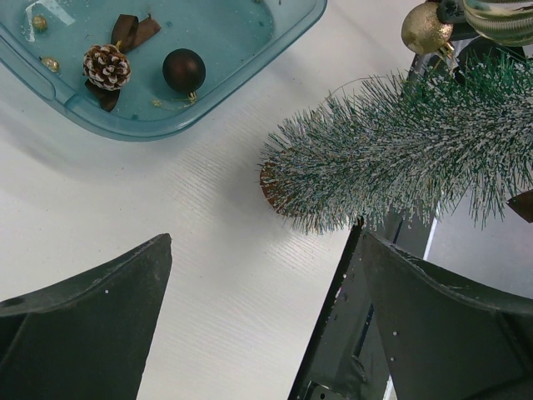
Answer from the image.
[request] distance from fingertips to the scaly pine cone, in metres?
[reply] approx. 0.280 metres
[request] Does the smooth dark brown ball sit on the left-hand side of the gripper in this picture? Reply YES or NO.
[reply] YES
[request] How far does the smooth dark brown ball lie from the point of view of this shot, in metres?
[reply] approx. 0.351 metres
